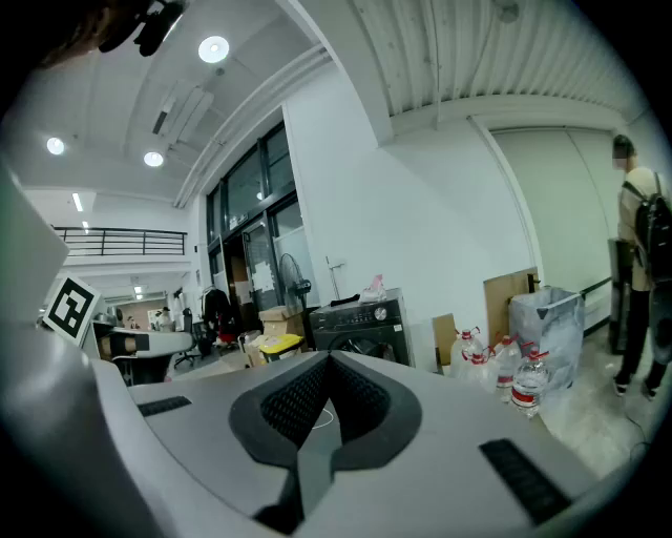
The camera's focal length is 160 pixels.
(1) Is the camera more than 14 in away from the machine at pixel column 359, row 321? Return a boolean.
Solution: true
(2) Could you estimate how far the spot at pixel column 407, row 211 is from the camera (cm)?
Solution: approximately 145.5 cm
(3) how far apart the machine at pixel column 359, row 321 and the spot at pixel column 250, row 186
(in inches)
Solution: approximately 144.8 in
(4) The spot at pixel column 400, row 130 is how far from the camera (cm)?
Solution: approximately 135.5 cm
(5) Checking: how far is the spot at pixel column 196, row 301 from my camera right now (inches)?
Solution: approximately 143.6 in
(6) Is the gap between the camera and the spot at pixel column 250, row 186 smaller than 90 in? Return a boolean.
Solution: false
